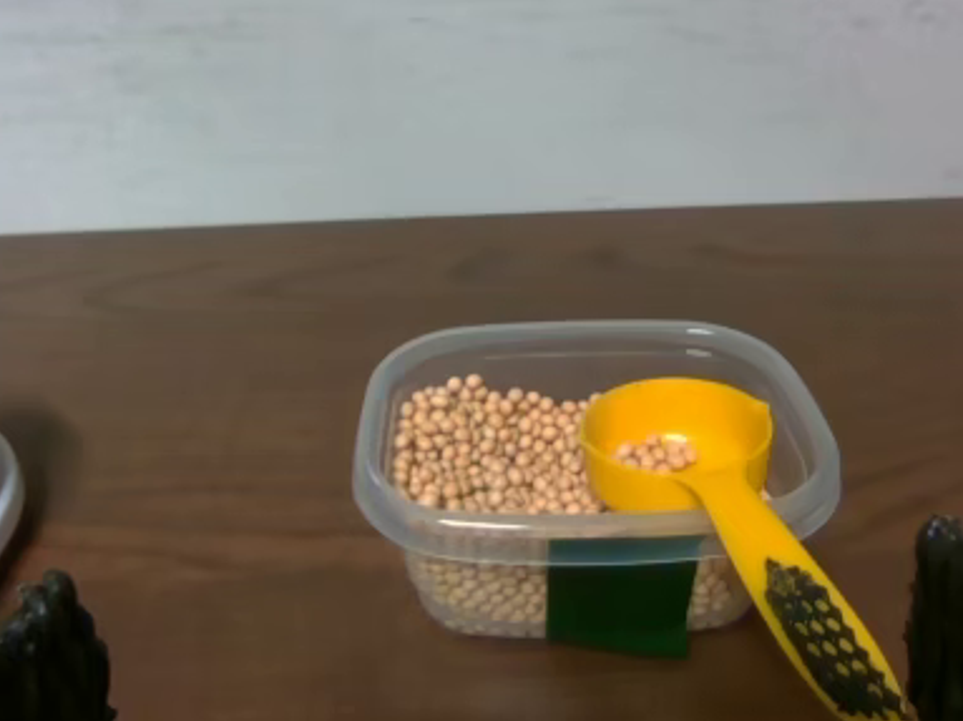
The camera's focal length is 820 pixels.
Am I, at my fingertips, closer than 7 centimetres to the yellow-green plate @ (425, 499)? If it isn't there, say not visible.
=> not visible
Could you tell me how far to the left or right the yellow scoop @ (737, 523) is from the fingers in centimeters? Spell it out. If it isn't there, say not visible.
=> Seven centimetres right.
